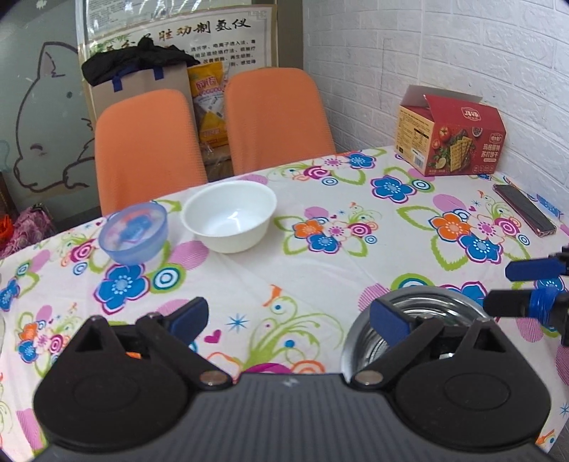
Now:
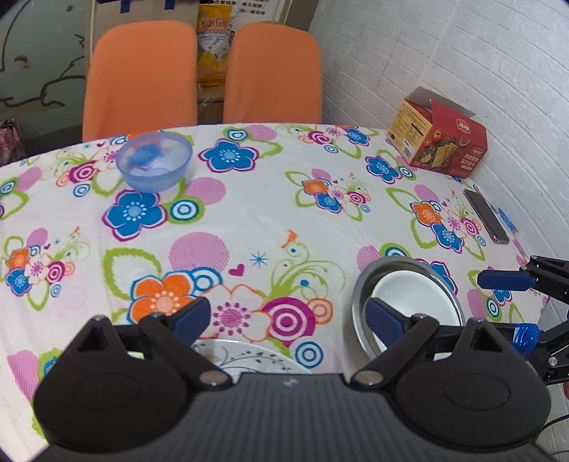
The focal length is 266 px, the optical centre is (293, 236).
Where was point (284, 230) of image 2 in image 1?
[268, 286]
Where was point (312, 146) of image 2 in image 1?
[308, 183]
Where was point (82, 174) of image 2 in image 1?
[81, 253]
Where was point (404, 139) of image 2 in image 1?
[411, 148]
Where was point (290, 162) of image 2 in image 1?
[280, 207]
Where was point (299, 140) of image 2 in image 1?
[294, 181]
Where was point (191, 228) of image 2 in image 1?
[170, 296]
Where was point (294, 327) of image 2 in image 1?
hidden
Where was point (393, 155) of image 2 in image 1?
[404, 169]
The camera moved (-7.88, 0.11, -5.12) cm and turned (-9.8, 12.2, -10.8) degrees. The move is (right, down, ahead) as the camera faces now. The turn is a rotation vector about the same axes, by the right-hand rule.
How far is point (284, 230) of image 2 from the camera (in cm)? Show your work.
In image 1: (268, 286)
Lens distortion: small
With the camera's turn undone = (268, 286) rotated by (9.8, -12.2, 10.8) degrees = (205, 230)
Parallax in x = 205 − 284 = -79 px
Pixels from centre = 205 − 293 = -88 px
Depth = (focal length × move right − pixels from centre × move ahead) / parallax = (266 × (-7.88) − (-88) × (-5.12)) / (-79) = (-2096.08 − 450.56) / (-79) = -2546.64 / (-79) = 32.2 cm
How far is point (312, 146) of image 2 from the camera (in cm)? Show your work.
In image 1: (308, 183)
Lens distortion: small
With the camera's turn undone = (308, 183) rotated by (9.8, -12.2, 10.8) degrees = (265, 132)
Parallax in x = 265 − 312 = -47 px
Pixels from centre = 265 − 293 = -28 px
Depth = (focal length × move right − pixels from centre × move ahead) / parallax = (266 × (-7.88) − (-28) × (-5.12)) / (-47) = (-2096.08 − 143.36) / (-47) = -2239.44 / (-47) = 47.6 cm
